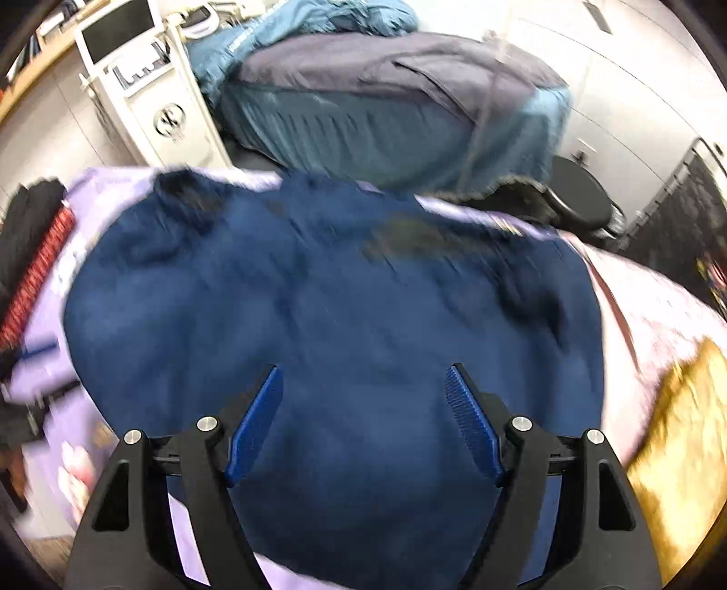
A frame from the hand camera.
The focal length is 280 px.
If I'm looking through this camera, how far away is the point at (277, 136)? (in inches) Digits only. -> 43.5
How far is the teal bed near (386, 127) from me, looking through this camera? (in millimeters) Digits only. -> 656
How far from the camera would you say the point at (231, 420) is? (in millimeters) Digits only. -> 73
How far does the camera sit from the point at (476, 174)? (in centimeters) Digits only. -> 63.1
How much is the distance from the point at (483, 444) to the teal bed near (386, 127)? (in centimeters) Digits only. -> 77.2
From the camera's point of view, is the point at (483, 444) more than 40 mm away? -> Yes
